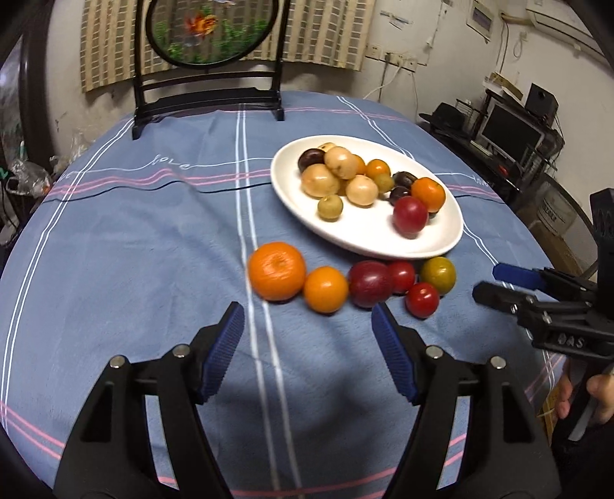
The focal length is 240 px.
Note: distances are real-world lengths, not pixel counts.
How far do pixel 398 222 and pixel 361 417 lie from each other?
0.20m

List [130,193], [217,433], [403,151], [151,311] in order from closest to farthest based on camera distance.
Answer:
[217,433], [151,311], [130,193], [403,151]

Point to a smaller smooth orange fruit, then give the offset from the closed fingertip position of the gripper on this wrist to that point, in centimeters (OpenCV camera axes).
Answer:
(326, 288), offset (1.4, -0.2, 3.8)

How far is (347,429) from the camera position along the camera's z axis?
0.12 meters

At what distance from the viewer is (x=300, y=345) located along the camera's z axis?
0.16 m

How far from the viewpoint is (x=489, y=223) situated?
0.31m

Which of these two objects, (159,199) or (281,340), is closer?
(281,340)

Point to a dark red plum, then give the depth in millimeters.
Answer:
(369,284), 174 millimeters

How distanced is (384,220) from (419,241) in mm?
50

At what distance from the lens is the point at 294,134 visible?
0.42 m

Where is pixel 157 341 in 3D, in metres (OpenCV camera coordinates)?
(-0.113, 0.074, 0.141)

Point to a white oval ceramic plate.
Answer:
(368, 242)

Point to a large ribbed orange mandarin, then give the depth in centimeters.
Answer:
[276, 275], 16.7 centimeters

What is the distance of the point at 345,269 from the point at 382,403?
0.409ft

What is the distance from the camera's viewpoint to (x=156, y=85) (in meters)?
0.37

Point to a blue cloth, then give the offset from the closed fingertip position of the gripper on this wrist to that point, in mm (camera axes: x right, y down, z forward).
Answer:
(134,238), offset (-183, -41, 71)

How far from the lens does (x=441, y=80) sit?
1049 millimetres

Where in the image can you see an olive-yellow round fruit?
[438,275]

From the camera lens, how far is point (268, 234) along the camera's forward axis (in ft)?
0.78

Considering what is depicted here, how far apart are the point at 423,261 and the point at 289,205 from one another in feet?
0.51

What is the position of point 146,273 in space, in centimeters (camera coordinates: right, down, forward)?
(-14.8, 2.7, 17.9)

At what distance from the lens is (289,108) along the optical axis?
536 mm

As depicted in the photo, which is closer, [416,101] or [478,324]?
[478,324]
